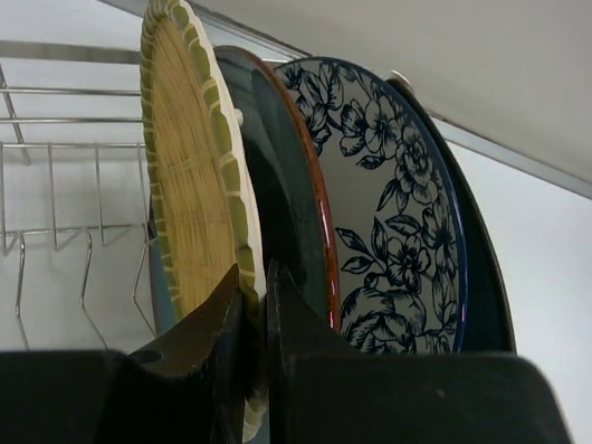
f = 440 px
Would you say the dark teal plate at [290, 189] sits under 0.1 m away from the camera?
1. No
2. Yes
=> 1. No
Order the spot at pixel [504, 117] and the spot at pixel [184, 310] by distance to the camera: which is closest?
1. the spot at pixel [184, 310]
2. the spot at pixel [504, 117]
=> 1. the spot at pixel [184, 310]
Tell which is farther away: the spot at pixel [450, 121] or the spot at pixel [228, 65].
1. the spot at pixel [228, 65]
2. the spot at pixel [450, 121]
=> 2. the spot at pixel [450, 121]
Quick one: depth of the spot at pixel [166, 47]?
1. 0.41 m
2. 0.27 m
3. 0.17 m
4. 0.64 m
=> 3. 0.17 m
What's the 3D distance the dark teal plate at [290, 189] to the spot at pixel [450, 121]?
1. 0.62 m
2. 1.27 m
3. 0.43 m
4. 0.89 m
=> 3. 0.43 m
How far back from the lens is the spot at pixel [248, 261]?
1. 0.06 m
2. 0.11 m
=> 2. 0.11 m
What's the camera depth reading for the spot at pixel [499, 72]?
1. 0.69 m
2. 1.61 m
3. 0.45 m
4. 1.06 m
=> 3. 0.45 m
